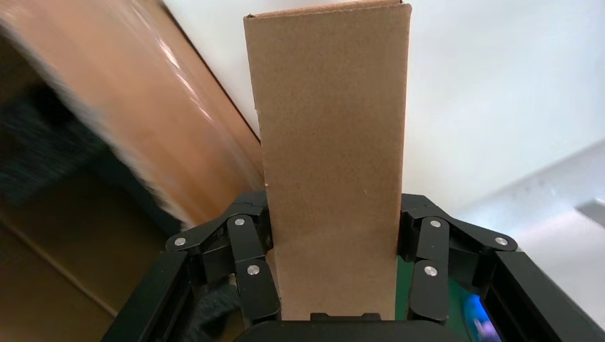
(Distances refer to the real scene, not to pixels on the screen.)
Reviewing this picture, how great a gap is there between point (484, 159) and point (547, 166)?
9.2cm

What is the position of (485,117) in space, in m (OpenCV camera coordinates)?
(0.231, -0.073, 0.391)

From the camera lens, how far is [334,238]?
0.449 feet

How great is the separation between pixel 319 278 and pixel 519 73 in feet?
1.227

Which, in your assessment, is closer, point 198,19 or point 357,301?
point 357,301

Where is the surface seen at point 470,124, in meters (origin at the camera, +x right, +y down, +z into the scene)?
(0.214, -0.065, 0.395)

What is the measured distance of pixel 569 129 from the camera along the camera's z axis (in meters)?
0.399

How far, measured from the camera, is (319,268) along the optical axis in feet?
0.471

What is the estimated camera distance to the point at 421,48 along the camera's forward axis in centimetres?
35.3

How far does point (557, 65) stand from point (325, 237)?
0.399 metres

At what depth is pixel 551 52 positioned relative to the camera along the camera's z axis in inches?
14.02

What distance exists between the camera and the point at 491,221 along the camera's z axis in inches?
18.47

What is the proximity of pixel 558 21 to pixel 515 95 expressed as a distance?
0.277 feet

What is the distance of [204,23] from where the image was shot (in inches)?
13.24

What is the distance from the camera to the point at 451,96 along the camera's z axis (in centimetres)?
37.8

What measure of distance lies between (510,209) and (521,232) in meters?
0.054

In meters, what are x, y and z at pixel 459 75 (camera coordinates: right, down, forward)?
(0.185, -0.118, 0.367)

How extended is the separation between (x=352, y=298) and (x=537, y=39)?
381mm

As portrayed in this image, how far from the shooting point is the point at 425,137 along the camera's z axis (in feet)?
1.321

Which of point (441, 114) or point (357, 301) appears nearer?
point (357, 301)
